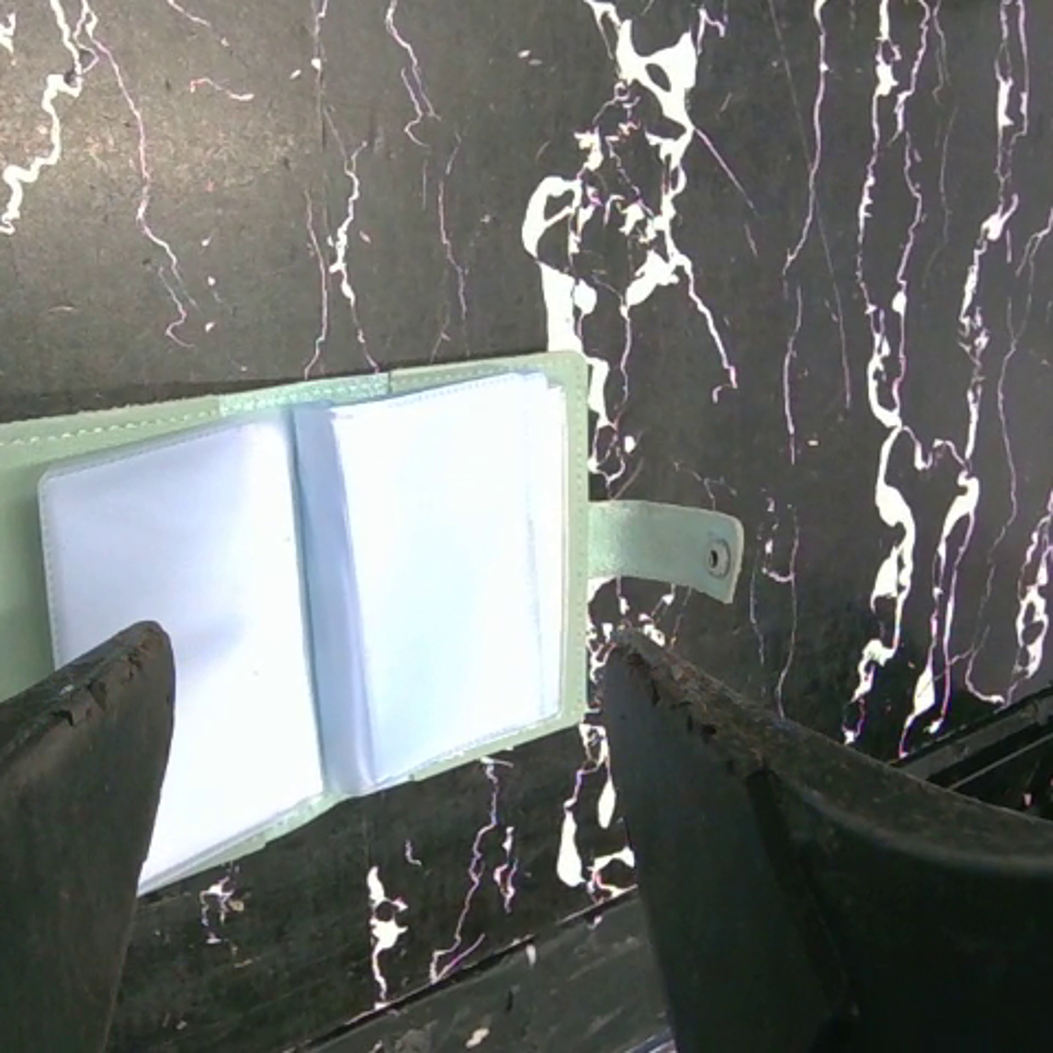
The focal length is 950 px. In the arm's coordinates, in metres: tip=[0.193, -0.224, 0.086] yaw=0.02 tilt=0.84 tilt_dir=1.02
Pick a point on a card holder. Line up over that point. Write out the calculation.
Card holder: pixel (244, 549)
Spot straight below the gripper: (232, 565)
Error right in the picture ~ 0.003 m
Error up in the picture ~ 0.003 m
Picture right, in the arm's axes = (cos(yaw), sin(yaw)) = (cos(0.02), sin(0.02)) = (1.000, 0.020)
Picture up, in the arm's axes = (-sin(yaw), cos(yaw)) = (-0.020, 1.000)
Move = error right * picture right + error up * picture up = 0.003 * (1.000, 0.020) + 0.003 * (-0.020, 1.000) = (0.003, 0.003) m
Target = tip + move = (0.193, -0.224) + (0.003, 0.003) = (0.196, -0.221) m
Distance to move = sqrt(0.003**2 + 0.003**2) = 0.004 m
Lined up before the move (within 0.02 m)? 0.004 < 0.02, so yes
